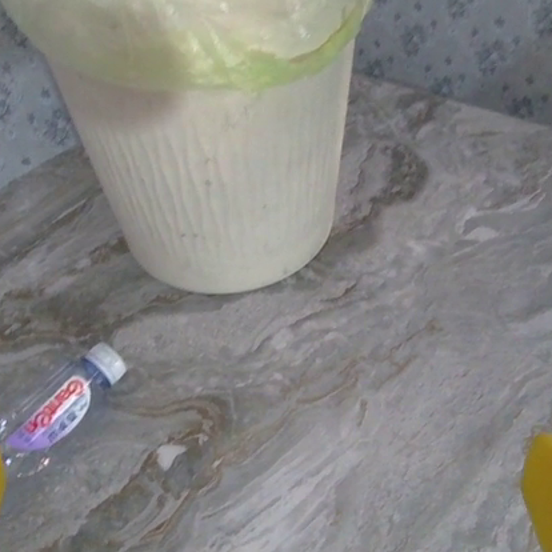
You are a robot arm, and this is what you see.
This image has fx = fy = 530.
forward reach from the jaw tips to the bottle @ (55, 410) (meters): 0.213
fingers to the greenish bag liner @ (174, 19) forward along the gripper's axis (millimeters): 239
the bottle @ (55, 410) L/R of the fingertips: left
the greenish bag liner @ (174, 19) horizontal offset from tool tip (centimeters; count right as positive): -4.6
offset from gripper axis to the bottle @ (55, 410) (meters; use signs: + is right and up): (-0.141, -0.173)
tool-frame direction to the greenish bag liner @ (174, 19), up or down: up
